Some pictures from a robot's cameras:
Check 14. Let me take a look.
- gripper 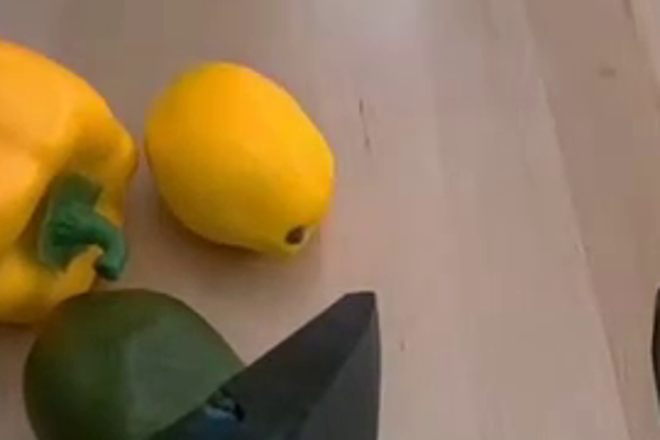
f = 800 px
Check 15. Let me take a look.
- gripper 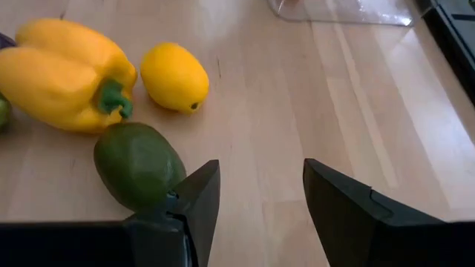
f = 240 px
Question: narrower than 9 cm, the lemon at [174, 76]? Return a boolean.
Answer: true

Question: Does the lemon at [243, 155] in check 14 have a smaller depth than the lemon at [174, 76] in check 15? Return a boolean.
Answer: false

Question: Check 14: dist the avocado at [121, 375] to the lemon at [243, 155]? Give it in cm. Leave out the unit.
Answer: 7.3

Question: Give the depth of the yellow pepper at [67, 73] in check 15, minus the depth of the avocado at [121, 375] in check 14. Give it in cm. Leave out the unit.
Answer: -3.6

